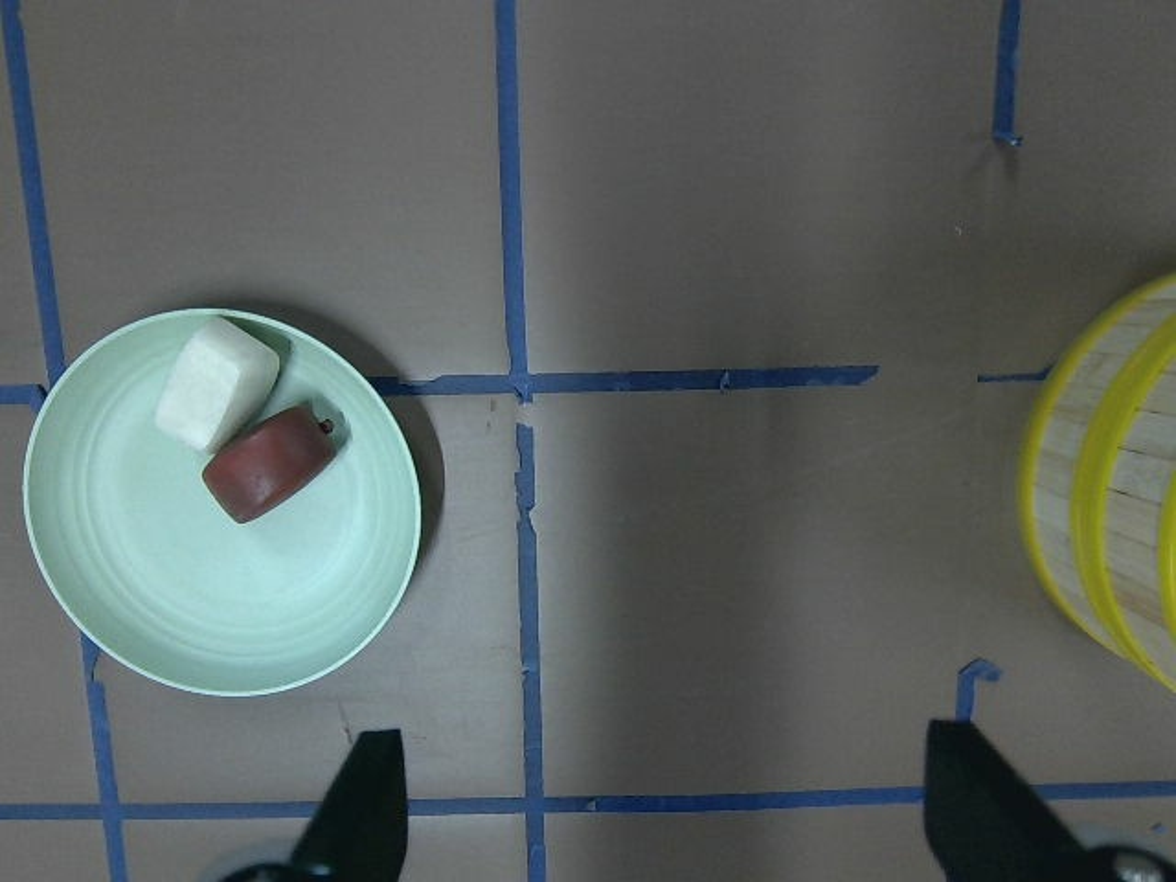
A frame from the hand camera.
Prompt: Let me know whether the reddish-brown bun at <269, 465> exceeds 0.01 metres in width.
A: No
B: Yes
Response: B

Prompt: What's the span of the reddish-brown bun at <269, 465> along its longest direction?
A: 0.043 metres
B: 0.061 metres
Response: B

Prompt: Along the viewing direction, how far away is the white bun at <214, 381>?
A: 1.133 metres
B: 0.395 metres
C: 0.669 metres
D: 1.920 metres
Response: B

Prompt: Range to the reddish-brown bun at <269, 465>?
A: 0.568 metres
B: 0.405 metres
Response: B

